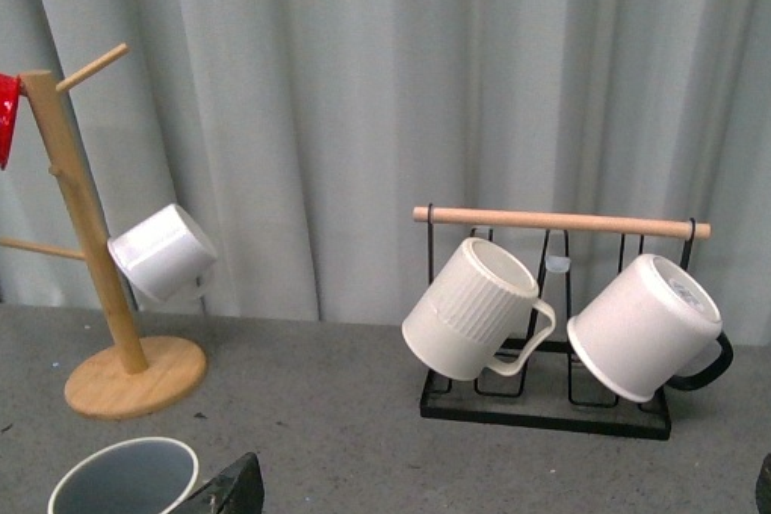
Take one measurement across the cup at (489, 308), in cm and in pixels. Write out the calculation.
Physical size: about 11.4 cm
Opposite edges: (441, 372), (524, 264)
Size in pixels = sqrt((524 - 441)^2 + (372 - 264)^2) = 136 px
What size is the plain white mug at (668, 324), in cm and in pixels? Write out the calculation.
Physical size: about 11.2 cm
Opposite edges: (605, 385), (705, 290)
Size in pixels = sqrt((705 - 605)^2 + (385 - 290)^2) = 138 px
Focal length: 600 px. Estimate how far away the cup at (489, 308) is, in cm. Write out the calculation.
Depth = focal length * physical size / size in pixels = 600 * 11.4 / 136 = 50.3 cm
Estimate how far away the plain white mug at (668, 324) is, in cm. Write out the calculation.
Depth = focal length * physical size / size in pixels = 600 * 11.2 / 138 = 48.7 cm
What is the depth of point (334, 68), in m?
0.57
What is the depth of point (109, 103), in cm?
57.8
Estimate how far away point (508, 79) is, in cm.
56.5
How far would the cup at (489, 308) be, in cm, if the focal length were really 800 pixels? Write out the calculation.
Depth = focal length * physical size / size in pixels = 800 * 11.4 / 136 = 67.1 cm
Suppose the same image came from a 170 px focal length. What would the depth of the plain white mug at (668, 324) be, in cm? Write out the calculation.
Depth = focal length * physical size / size in pixels = 170 * 11.2 / 138 = 13.8 cm
